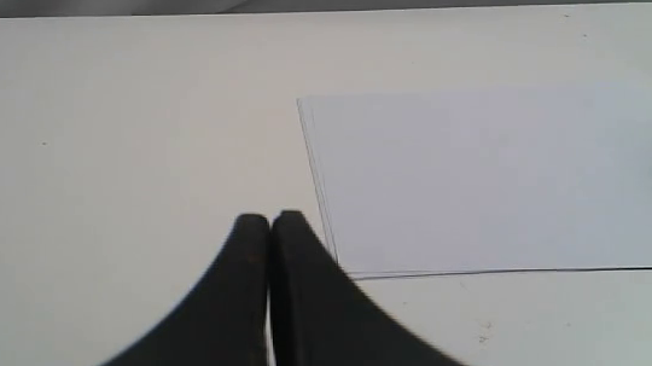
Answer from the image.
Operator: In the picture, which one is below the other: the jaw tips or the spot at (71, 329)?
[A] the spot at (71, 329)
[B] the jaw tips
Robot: [A]
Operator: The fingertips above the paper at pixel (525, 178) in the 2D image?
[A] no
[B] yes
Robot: [A]
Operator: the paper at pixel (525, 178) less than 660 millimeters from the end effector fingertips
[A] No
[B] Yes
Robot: [B]
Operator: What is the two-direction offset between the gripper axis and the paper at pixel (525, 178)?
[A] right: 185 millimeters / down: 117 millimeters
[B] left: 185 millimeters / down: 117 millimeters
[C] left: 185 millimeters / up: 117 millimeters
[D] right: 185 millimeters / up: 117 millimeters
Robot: [A]
